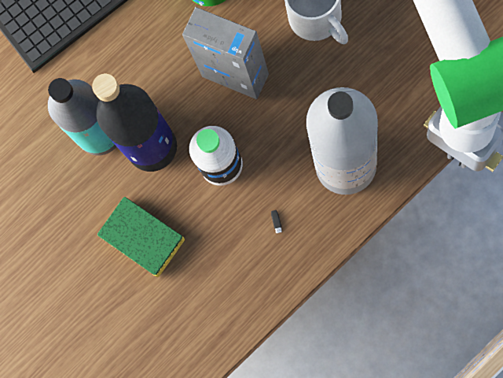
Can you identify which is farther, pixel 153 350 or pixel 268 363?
pixel 268 363

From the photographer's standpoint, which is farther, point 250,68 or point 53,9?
point 53,9

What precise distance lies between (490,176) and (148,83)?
97.8 cm

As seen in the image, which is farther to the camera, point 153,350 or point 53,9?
point 53,9

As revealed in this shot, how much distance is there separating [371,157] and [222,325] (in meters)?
0.330

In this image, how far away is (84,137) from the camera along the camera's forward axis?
1.557 meters

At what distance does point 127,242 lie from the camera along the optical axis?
5.246 feet

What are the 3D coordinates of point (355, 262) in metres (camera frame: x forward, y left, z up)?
(2.375, -0.220, -0.155)

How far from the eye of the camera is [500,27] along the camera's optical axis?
163.5 cm

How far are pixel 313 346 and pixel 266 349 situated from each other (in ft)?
0.325

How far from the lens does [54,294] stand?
5.320 ft

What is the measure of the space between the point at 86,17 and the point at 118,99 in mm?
347

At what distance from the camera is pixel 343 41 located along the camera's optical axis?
160.1 centimetres

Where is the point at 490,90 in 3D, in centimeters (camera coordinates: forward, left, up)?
(116.1, -24.7, 10.2)

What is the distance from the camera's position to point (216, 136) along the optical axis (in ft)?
4.909

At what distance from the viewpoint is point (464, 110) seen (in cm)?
116.7

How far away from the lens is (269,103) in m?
1.648
